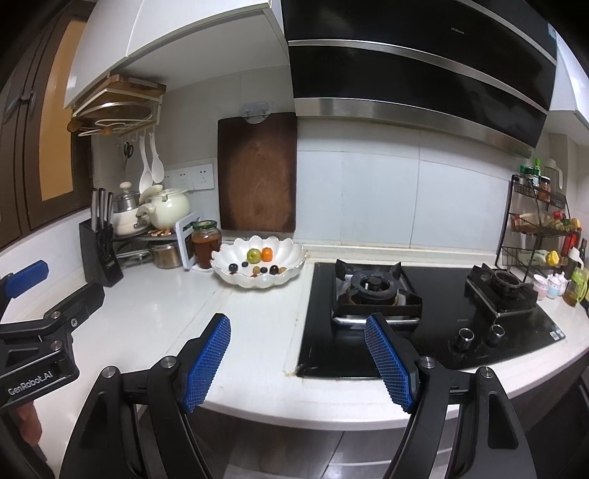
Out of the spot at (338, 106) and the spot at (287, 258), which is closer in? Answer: spot at (338, 106)
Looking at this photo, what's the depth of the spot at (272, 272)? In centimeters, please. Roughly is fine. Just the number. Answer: 65
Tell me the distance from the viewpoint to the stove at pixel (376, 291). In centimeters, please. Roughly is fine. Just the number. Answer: 49
